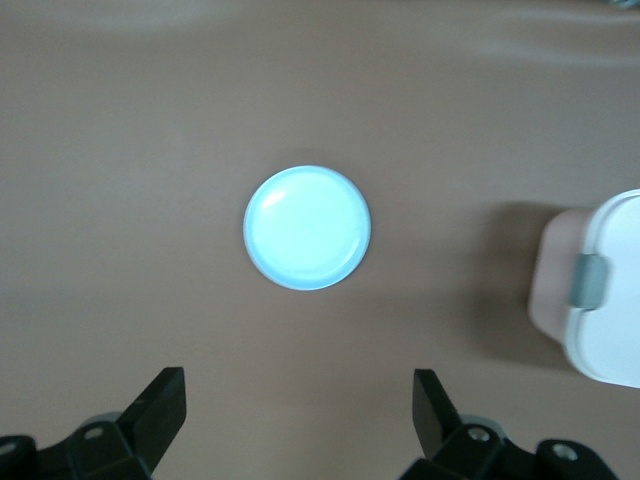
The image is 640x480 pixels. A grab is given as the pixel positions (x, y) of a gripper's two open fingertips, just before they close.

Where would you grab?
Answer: [[250, 189], [276, 206]]

